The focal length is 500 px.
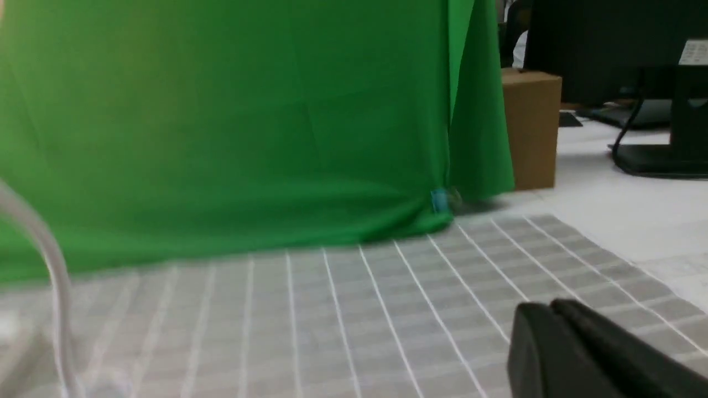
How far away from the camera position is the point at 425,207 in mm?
667

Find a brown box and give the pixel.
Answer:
(531, 127)

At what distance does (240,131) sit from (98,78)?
6.23 inches

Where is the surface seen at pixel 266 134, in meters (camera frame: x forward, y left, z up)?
(0.594, 0.103, 0.083)

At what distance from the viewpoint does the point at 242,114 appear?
1.904 feet

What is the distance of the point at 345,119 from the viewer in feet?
1.974

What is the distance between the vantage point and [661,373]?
87mm

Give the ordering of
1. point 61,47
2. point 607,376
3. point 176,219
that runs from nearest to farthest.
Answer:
1. point 607,376
2. point 61,47
3. point 176,219

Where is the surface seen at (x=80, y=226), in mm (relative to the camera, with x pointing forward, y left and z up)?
(607, 330, -27)

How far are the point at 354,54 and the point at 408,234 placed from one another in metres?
0.237

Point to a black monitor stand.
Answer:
(658,155)

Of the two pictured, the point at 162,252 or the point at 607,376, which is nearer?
the point at 607,376

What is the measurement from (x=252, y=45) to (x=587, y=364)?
0.530 meters

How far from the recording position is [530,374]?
10.5cm

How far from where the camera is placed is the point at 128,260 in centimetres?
62.5

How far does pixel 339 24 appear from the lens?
0.556 meters

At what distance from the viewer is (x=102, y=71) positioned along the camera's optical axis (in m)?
0.541

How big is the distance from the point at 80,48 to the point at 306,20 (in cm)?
24.0
